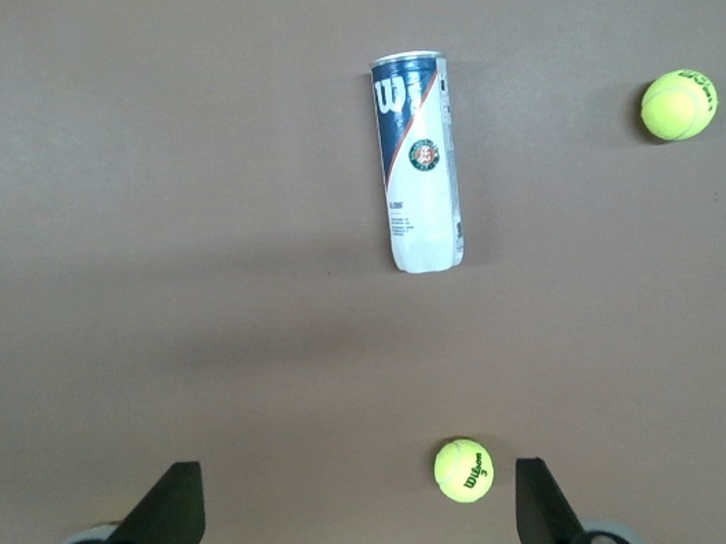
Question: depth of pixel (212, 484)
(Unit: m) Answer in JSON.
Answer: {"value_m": 0.676}

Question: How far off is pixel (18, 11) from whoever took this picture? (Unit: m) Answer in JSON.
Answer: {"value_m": 0.576}

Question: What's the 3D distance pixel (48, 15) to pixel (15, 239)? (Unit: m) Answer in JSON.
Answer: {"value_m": 0.248}

